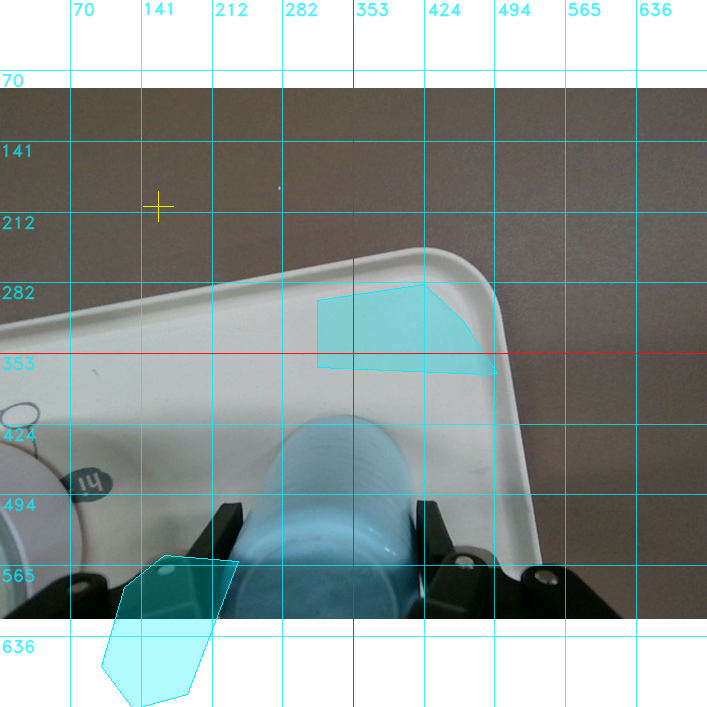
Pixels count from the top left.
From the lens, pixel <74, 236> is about 198 mm away.
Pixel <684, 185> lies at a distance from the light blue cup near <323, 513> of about 210 mm.
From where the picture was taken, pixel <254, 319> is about 195 mm away.
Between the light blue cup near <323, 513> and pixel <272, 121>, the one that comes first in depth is the light blue cup near <323, 513>.
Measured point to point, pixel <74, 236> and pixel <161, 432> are 100 mm apart.
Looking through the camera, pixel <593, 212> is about 193 mm away.
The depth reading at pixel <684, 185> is 191 mm.
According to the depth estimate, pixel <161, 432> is 198 mm from the camera.
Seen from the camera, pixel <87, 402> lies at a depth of 198 mm.
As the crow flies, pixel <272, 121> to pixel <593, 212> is 152 mm.
